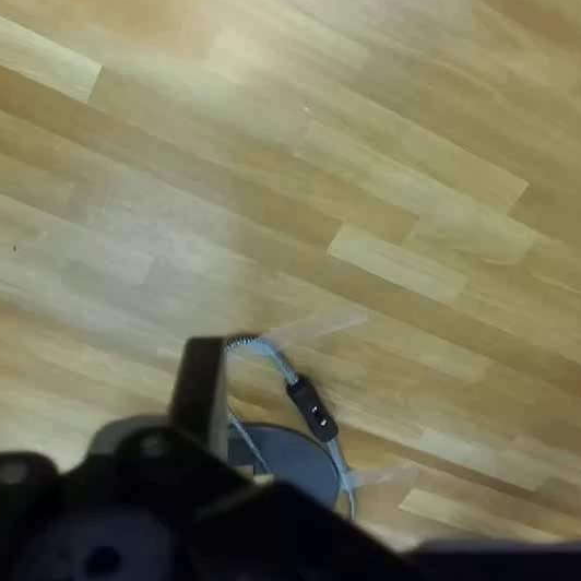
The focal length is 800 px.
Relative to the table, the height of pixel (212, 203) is 0 millimeters.
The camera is 474 millimeters above the table.
